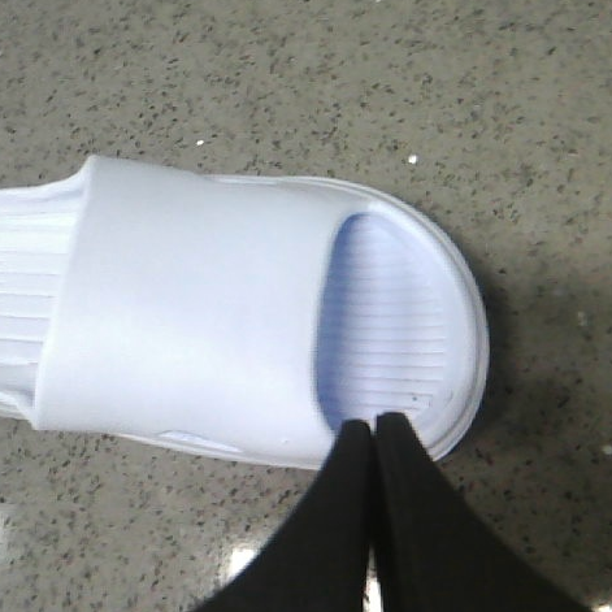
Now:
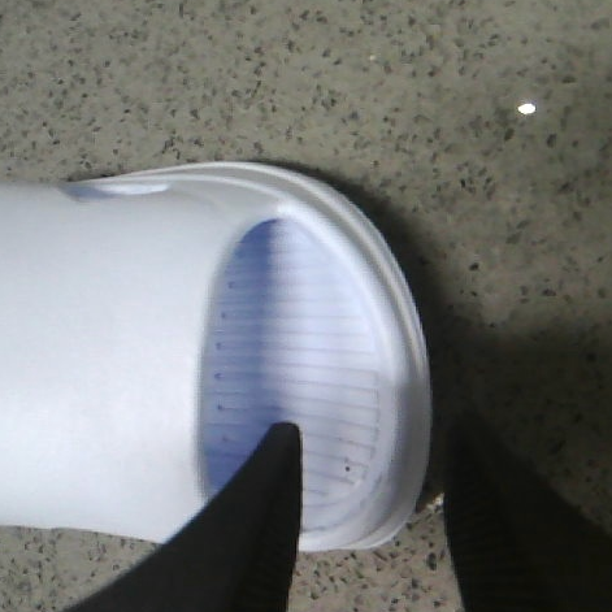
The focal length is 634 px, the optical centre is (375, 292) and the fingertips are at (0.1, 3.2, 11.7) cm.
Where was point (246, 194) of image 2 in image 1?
[342, 193]
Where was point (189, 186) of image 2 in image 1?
[295, 184]
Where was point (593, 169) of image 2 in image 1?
[589, 211]
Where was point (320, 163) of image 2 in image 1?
[382, 189]
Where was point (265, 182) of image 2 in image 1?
[354, 189]
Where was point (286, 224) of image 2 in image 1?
[368, 220]
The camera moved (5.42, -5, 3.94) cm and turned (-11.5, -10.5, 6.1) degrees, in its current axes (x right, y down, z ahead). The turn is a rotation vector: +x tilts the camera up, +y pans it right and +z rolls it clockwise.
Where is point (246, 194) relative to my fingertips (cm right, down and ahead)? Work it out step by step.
In image 1: (342, 193)
Lens distortion: small
Without the rotation = (342, 193) rotated by (11.5, 10.5, -6.1) degrees = (442, 53)
Shift in x = 442 - 246 = 196 px
Pixels from centre = 442 - 375 = 67 px
Depth = (focal length * move right - pixels from centre * move ahead) / shift = (634 * 5.42 - 67 * 3.94) / 196 = (3436.28 - 263.98) / 196 = 3172.3 / 196 = 16.2 cm
Right of the camera = (x - centre x) * depth / focal length = (246 - 375) * 16.2 / 634 = -3.3 cm
Down from the camera = (y - centre y) * depth / focal length = (194 - 292) * 16.2 / 634 = -2.5 cm
Offset = (right, down, depth) - fingertips = (-3.3, -2.5, 16.2) - (0.1, 3.2, 11.7) = (-3.4, -5.7, 4.5) cm
Between the fingers? no
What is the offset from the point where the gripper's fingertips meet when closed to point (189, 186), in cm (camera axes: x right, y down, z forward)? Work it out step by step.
In image 1: (295, 184)
Lens distortion: small
Without the rotation = (295, 184) rotated by (11.5, 10.5, -6.1) degrees = (392, 51)
Shift in x = 392 - 189 = 203 px
Pixels from centre = 392 - 375 = 17 px
Depth = (focal length * move right - pixels from centre * move ahead) / shift = (634 * 5.42 - 17 * 3.94) / 203 = (3436.28 - 66.98) / 203 = 3369.3 / 203 = 16.6 cm
Right of the camera = (x - centre x) * depth / focal length = (189 - 375) * 16.6 / 634 = -4.9 cm
Down from the camera = (y - centre y) * depth / focal length = (186 - 292) * 16.6 / 634 = -2.8 cm
Offset = (right, down, depth) - fingertips = (-4.9, -2.8, 16.6) - (0.1, 3.2, 11.7) = (-5.0, -6.0, 4.9) cm
Between the fingers? no
